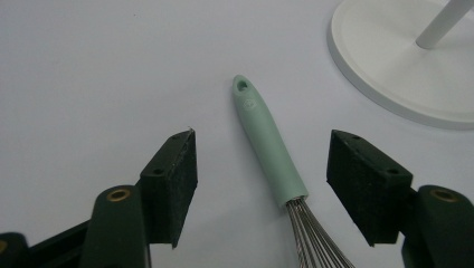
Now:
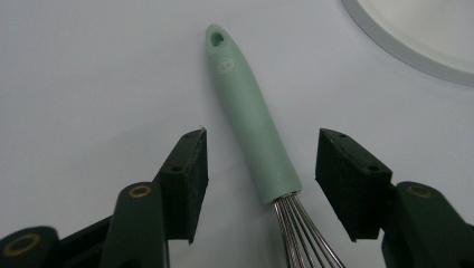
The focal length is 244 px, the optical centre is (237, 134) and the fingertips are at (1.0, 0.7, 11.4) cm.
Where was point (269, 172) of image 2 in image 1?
[283, 180]
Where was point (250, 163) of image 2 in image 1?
[268, 175]
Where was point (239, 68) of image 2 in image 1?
[260, 107]
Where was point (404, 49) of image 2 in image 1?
[383, 98]
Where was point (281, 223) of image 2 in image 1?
[293, 225]
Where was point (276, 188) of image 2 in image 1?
[288, 191]
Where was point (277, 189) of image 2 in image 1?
[289, 192]
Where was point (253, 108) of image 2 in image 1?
[270, 135]
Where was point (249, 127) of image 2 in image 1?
[266, 149]
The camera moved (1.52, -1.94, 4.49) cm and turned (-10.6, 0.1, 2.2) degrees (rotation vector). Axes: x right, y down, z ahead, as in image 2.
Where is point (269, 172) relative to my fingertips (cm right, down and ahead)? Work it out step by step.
Same point in image 1: (283, 180)
Lens distortion: small
Corrected for the turn = (283, 180) rotated by (10.6, -0.1, -2.2) degrees = (283, 133)
Disparity in y = 133 - 172 = -39 px
Pixels from centre = 133 - 134 = -1 px
Depth = (focal length × move down - pixels from centre × move ahead) / disparity = (244 × (-1.94) - (-1) × 4.49) / (-39) = (-473.36 - (-4.49)) / (-39) = -468.87 / (-39) = 12.0 cm
Right of the camera = (x - centre x) × depth / focal length = (269 - 237) × 12.0 / 244 = 1.6 cm
Down from the camera = (y - centre y) × depth / focal length = (172 - 134) × 12.0 / 244 = 1.9 cm
From the fingertips = (right, down, depth) - fingertips = (1.6, 1.9, 12.0) - (1.0, 0.7, 11.4) = (0.6, 1.2, 0.6) cm
Would closing now pinch that exact spot? maybe
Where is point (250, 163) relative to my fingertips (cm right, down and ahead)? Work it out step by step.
Same point in image 1: (268, 175)
Lens distortion: small
Corrected for the turn = (268, 175) rotated by (10.6, -0.1, -2.2) degrees = (268, 128)
Disparity in y = 128 - 163 = -35 px
Pixels from centre = 128 - 134 = -6 px
Depth = (focal length × move down - pixels from centre × move ahead) / disparity = (244 × (-1.94) - (-6) × 4.49) / (-35) = (-473.36 - (-26.94)) / (-35) = -446.42 / (-35) = 12.8 cm
Right of the camera = (x - centre x) × depth / focal length = (250 - 237) × 12.8 / 244 = 0.7 cm
Down from the camera = (y - centre y) × depth / focal length = (163 - 134) × 12.8 / 244 = 1.5 cm
From the fingertips = (right, down, depth) - fingertips = (0.7, 1.5, 12.8) - (1.0, 0.7, 11.4) = (-0.3, 0.8, 1.4) cm
Would closing now pinch that exact spot? maybe
